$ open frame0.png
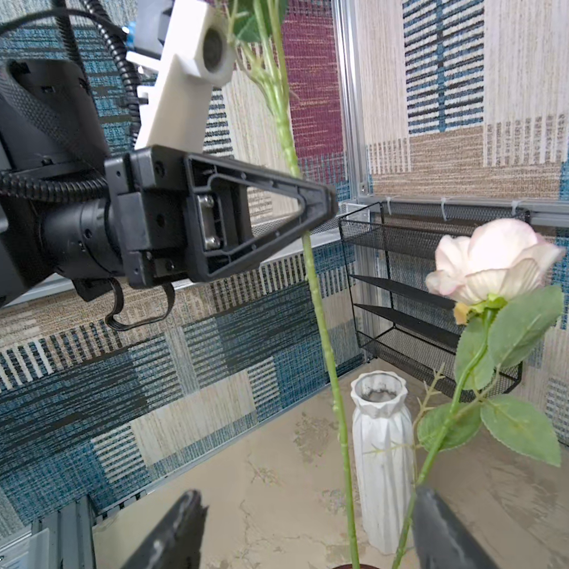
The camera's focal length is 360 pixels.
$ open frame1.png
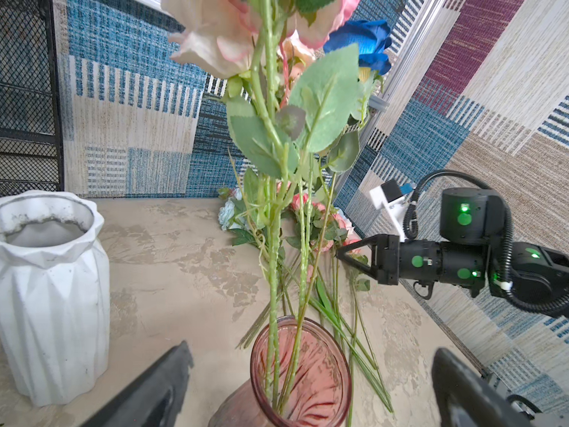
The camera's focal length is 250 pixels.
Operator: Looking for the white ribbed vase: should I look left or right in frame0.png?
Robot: right
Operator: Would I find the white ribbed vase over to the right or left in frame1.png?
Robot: left
